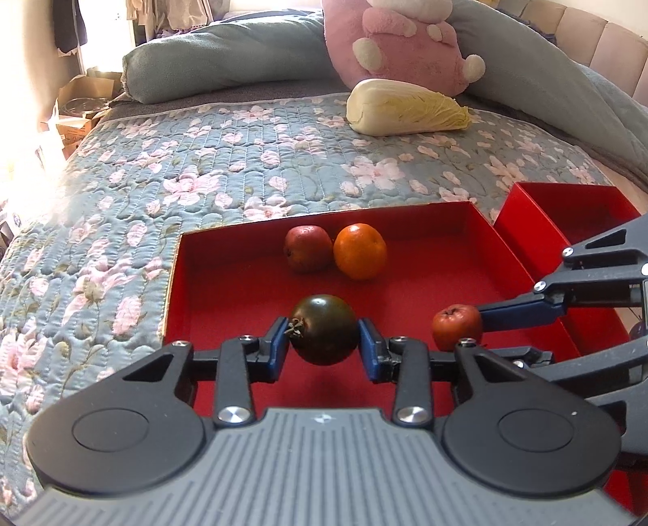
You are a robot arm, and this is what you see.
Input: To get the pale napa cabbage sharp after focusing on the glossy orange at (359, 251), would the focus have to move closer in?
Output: no
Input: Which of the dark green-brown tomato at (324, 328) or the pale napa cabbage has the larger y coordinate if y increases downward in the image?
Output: the dark green-brown tomato
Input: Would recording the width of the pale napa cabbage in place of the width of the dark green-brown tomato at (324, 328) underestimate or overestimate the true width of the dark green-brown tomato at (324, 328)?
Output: overestimate
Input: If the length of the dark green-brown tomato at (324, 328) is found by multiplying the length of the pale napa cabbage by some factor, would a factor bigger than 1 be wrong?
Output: yes
